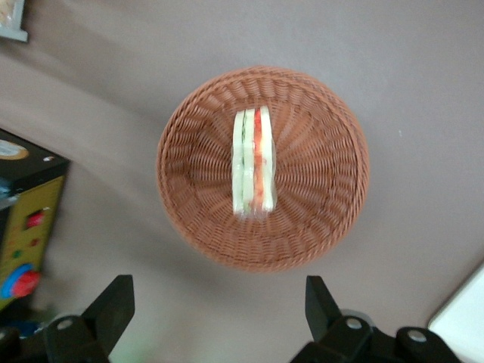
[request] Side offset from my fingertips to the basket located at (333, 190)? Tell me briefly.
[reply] 14.9 cm right, more or less.
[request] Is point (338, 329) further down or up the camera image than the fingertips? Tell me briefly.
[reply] Point (338, 329) is further down in the camera image.
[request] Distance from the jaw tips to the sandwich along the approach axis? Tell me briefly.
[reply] 20.6 cm along the approach axis.
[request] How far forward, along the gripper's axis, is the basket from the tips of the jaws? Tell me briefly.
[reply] The basket: 28.1 cm.
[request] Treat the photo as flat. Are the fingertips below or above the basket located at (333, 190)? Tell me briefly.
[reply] The fingertips appear below the basket located at (333, 190) in the photo.
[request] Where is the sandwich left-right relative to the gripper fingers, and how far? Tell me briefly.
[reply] Should be 2.5 cm right.
